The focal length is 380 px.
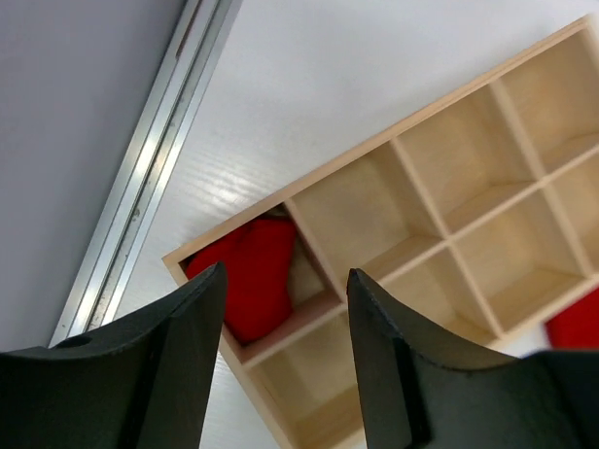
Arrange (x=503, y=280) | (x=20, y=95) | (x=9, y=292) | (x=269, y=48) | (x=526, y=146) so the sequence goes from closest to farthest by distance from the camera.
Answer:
(x=20, y=95), (x=9, y=292), (x=526, y=146), (x=269, y=48), (x=503, y=280)

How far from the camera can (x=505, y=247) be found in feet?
0.96

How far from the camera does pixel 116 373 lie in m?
0.06

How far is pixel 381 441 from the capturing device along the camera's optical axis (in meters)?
0.09

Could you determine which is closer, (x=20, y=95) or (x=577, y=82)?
(x=20, y=95)

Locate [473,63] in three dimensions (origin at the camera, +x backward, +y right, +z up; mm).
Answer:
(-288, 132, 123)

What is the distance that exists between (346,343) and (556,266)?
164 millimetres

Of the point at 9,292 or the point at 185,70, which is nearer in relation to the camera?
the point at 9,292

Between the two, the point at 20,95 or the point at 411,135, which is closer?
the point at 20,95

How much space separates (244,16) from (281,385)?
265mm

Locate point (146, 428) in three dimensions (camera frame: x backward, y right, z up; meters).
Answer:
(-0.076, -0.031, -0.041)

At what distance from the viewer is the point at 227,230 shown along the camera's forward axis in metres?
0.22

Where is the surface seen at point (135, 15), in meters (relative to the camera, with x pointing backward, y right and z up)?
(-0.237, -0.102, 0.130)

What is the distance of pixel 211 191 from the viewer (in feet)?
0.88

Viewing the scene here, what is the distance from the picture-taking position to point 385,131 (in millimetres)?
230

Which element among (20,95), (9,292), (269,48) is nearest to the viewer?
(20,95)

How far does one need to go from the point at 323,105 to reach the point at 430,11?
0.11 meters

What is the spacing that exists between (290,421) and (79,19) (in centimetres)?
27.5

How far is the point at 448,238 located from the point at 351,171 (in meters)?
0.08

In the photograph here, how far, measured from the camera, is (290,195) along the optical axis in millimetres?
223

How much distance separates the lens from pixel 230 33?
0.876ft

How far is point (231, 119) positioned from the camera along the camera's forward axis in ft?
0.88

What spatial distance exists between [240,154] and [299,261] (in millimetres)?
87
